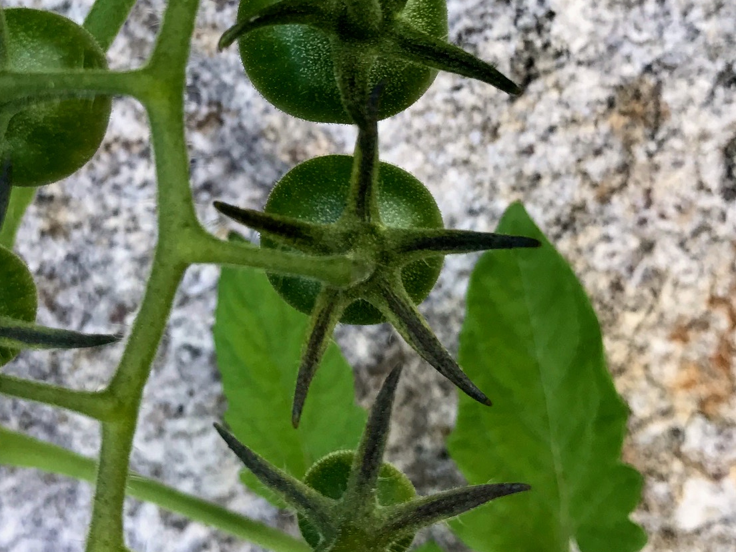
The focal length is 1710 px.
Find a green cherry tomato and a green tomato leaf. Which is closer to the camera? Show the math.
Green cherry tomato: pixel (311, 49), depth ≈ 15.2 cm
Green tomato leaf: pixel (540, 422), depth ≈ 22.0 cm
Depths: 15.2 < 22.0
Answer: green cherry tomato
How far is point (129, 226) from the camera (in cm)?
24.8
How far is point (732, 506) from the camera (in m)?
0.230
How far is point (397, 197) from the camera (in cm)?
15.8
